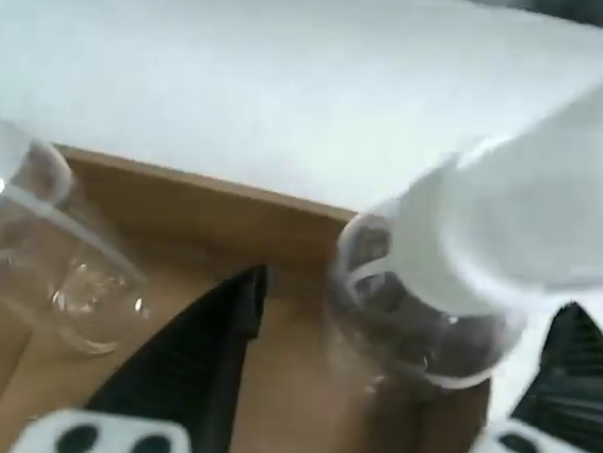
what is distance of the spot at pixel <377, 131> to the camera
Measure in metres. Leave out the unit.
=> 0.232
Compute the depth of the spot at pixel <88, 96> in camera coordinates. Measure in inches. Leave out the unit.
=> 9.7
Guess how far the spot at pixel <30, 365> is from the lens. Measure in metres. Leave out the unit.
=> 0.175
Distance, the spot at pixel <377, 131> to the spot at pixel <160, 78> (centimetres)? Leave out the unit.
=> 12.2
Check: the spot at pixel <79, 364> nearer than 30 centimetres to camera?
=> yes
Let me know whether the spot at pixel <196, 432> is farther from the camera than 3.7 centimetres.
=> yes
